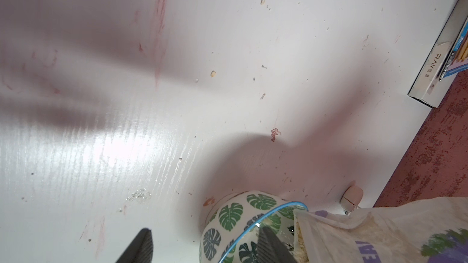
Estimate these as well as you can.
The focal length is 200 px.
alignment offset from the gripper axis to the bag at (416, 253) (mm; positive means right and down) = [160, 65]
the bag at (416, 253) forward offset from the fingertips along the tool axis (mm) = 33
